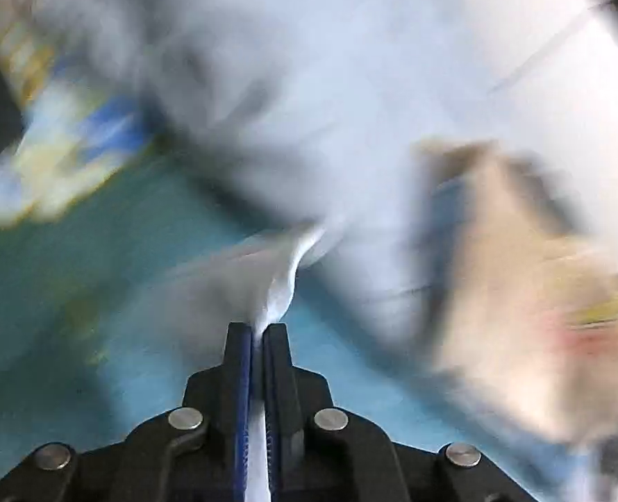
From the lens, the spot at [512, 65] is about 49.0 inches away.
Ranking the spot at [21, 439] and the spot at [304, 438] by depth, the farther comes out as the spot at [21, 439].
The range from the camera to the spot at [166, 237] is 9.4 inches.
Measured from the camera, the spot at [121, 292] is 8.1 inches away.
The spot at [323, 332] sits 10.3 inches from the camera.
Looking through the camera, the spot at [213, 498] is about 2.5 inches away.
